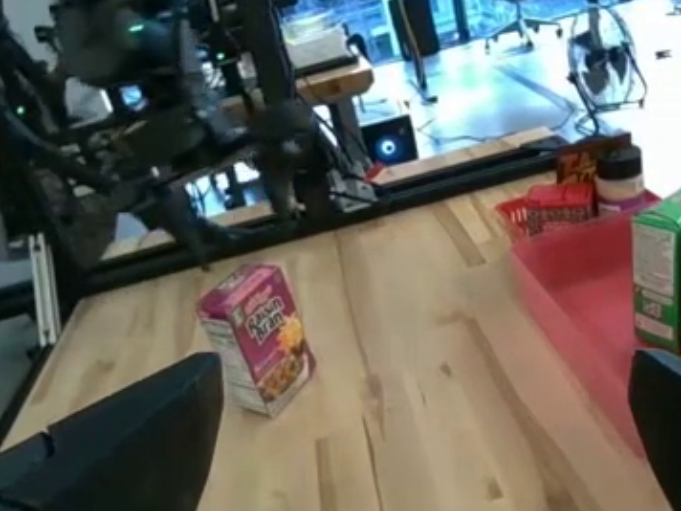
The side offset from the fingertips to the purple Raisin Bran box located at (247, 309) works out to 12.5 cm to the left.
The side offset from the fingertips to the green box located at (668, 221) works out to 20.5 cm to the right.
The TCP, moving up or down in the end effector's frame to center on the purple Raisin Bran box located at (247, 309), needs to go 15.4 cm down.
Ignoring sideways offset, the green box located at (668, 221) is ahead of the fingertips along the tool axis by 35.9 cm.
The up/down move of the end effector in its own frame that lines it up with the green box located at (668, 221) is 7.0 cm down.
